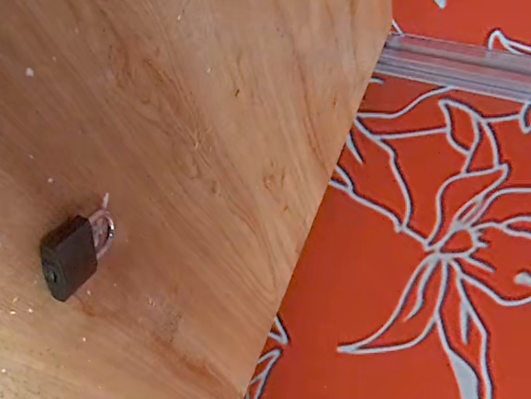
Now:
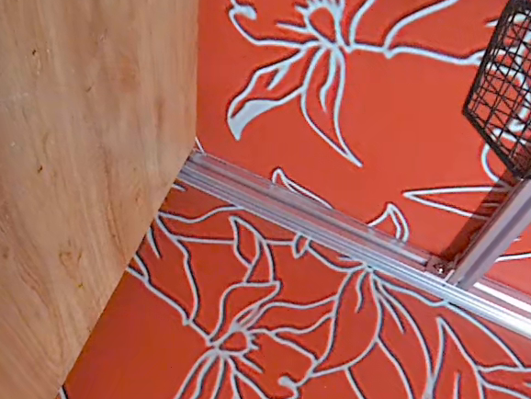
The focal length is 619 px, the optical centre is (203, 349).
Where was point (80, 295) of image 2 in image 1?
[286, 218]
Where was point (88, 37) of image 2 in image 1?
out of view
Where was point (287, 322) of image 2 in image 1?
[520, 210]
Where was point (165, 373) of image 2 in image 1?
[381, 286]
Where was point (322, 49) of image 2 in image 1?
out of view
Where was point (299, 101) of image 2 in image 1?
out of view
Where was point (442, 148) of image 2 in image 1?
out of view
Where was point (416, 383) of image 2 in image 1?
out of view
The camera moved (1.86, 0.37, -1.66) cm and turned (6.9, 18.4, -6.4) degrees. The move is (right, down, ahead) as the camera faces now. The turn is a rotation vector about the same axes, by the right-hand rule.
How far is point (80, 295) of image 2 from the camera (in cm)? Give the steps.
In image 1: (286, 218)
Lens distortion: small, but non-square pixels can throw off triangulation
Depth ≈ 64.1 cm
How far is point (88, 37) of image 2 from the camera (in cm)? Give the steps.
In image 1: out of view, so can't triangulate
Depth ≈ 44.9 cm
